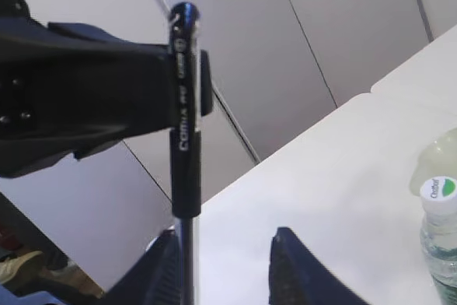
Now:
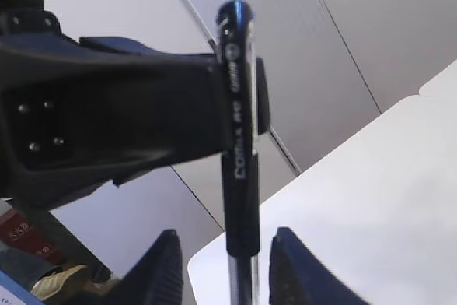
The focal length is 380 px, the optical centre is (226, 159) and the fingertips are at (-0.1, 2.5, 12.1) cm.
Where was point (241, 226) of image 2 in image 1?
[184, 193]
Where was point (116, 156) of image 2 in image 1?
[78, 129]
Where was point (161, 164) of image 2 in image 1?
[118, 137]
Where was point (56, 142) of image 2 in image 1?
[23, 116]
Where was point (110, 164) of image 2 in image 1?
[73, 136]
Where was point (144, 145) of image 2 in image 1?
[103, 120]
